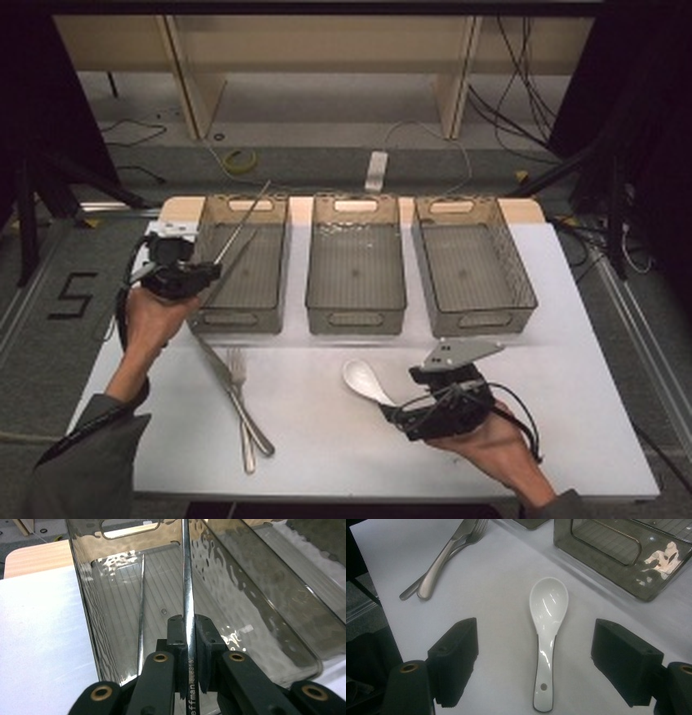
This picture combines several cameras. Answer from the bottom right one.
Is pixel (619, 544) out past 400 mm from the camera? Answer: No.
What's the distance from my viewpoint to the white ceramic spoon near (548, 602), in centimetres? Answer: Roughly 19.5 cm from the viewpoint.
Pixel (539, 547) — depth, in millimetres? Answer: The depth is 263 mm.
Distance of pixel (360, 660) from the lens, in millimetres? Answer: I'd estimate 248 mm.
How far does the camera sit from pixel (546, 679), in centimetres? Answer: Roughly 15.5 cm.
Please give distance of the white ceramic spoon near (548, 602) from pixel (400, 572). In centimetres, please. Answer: It's about 23.4 cm.
